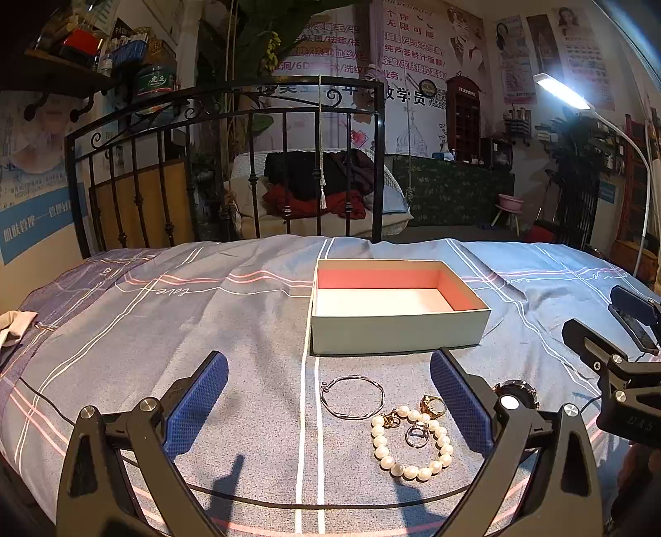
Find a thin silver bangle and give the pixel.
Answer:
(352, 397)

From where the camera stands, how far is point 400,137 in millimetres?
2473

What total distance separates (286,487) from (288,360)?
13.2 centimetres

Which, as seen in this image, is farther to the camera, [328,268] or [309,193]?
[309,193]

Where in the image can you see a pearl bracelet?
(410, 444)

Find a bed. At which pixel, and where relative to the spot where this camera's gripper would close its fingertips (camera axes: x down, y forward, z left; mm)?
[173, 331], offset (32, 143, 198)

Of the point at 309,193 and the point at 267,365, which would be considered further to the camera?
the point at 309,193

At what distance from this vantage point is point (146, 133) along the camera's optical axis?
1.969 feet

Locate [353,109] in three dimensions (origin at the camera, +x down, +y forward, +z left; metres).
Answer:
(-0.599, 0.756, -0.081)

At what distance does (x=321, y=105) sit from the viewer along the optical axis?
0.725m

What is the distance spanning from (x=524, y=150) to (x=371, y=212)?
2677mm

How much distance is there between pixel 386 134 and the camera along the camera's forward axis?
2430 mm

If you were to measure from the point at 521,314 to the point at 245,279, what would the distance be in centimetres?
43.9

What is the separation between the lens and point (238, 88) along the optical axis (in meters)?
0.611

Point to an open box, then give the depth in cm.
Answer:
(396, 306), 34.7 cm

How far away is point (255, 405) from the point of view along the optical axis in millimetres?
187

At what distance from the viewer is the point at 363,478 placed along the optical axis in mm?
129

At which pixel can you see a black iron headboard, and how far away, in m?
(253,179), 0.790 m

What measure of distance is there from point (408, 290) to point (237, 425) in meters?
0.311

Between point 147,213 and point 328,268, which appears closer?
point 328,268

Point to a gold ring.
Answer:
(431, 405)

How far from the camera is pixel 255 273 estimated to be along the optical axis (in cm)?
39.9

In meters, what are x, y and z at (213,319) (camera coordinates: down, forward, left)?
(0.053, 0.300, 0.150)
